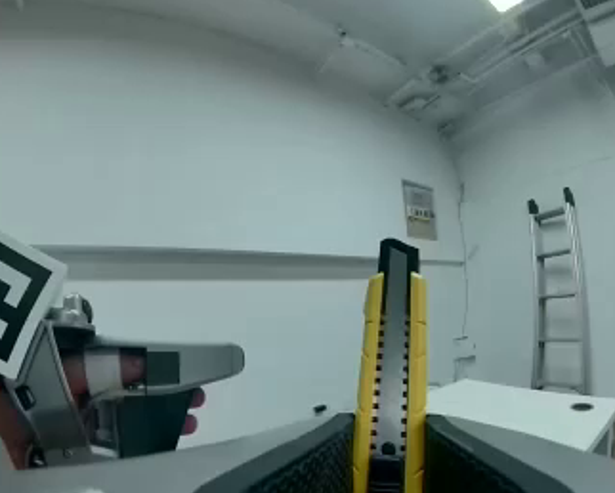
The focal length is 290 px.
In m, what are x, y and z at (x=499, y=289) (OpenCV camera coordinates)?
(1.885, 0.406, 2.414)

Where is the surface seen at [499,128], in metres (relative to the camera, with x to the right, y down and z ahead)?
(1.996, -1.372, 2.608)

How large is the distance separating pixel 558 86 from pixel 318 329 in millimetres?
3227

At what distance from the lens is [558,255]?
1.85m

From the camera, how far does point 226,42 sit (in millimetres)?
2201

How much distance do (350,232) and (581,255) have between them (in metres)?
2.01

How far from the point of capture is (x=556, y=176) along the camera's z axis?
6.511ft

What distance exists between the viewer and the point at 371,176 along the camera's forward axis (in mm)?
2526

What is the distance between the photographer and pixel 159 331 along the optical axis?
1.70 meters

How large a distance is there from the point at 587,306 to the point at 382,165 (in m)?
2.24

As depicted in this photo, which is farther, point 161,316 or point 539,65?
point 539,65

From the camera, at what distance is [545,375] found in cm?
180.3

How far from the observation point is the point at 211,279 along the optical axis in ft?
6.21

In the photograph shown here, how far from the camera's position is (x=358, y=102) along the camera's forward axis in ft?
8.80

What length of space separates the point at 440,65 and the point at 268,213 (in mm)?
1903

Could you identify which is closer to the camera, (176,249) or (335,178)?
(176,249)

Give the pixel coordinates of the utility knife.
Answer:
(394, 354)
